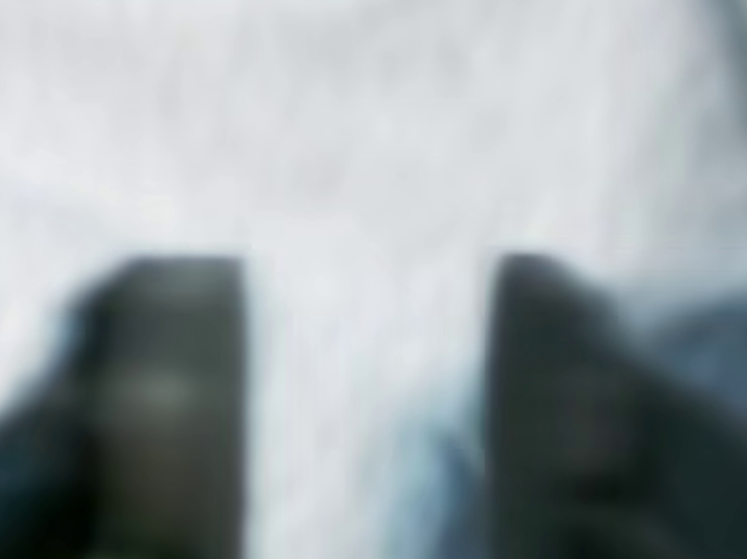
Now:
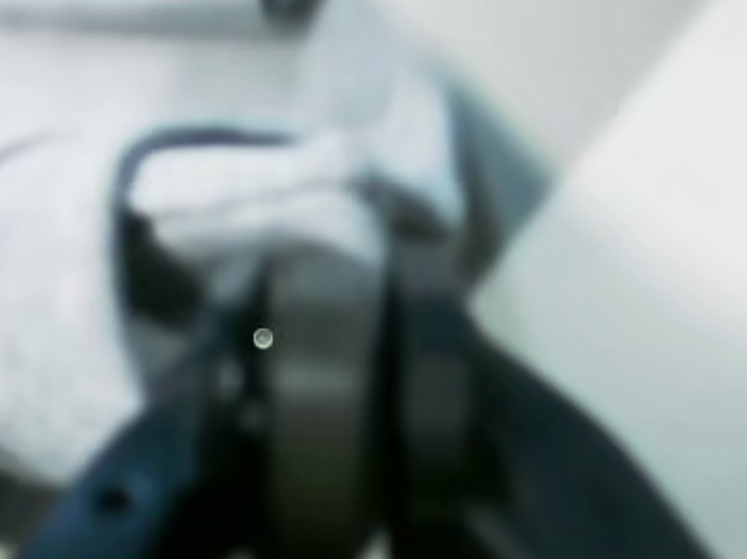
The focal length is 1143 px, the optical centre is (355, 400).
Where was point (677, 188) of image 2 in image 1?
out of view
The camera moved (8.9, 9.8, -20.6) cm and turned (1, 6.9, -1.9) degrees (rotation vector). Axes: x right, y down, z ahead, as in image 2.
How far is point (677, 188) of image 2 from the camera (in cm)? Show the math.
Match in image 1: out of view, so can't triangulate
Depth ≈ 32.1 cm
